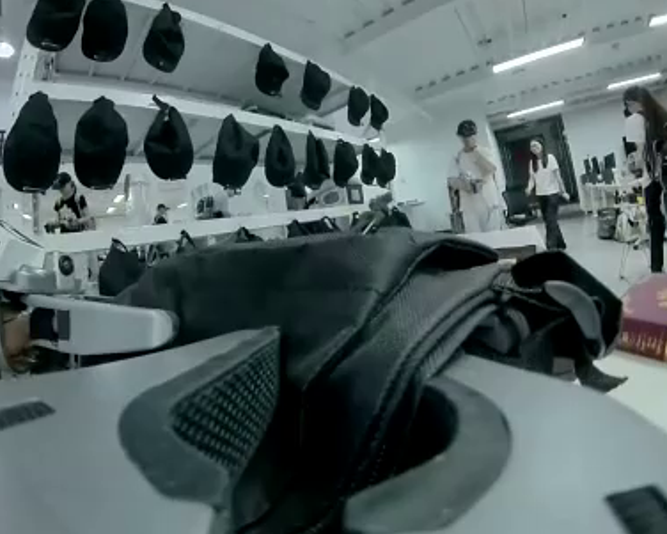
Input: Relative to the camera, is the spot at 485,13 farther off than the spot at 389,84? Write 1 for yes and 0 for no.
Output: 0
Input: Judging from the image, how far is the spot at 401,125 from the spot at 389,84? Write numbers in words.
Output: Four feet
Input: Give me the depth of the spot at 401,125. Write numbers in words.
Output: Fifteen feet
